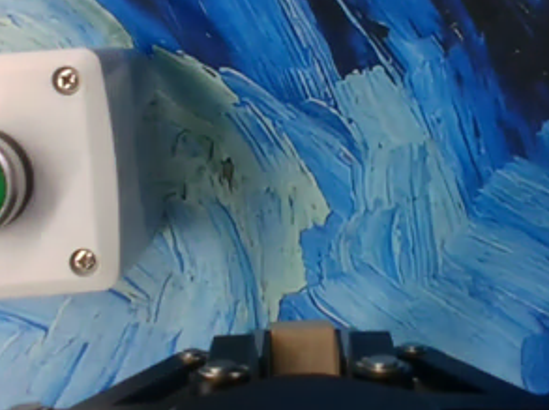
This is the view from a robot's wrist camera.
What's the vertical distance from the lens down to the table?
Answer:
29.8 centimeters.
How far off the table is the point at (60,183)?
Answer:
7.0 centimeters.
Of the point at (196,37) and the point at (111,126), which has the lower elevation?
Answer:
The point at (196,37).
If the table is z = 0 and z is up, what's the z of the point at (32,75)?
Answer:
6.9 centimeters.
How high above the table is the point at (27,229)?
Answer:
7.1 centimeters.
